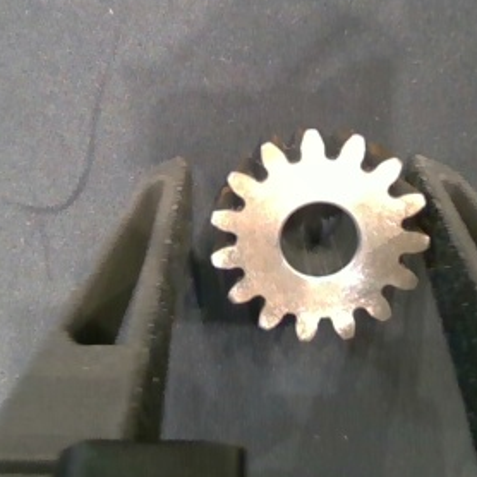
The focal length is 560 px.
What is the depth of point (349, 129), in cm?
12.8
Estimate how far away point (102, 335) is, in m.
0.082
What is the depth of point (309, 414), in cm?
14.5
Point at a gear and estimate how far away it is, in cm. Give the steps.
Pixel: (320, 199)
Opposite edges: (234, 235), (426, 235)
Apparent size = 426 − 234 = 192 px
Physical size ≈ 3.7 cm
Depth = focal length × physical size ÷ apparent size = 560 × 3.7 ÷ 192 = 10.8 cm
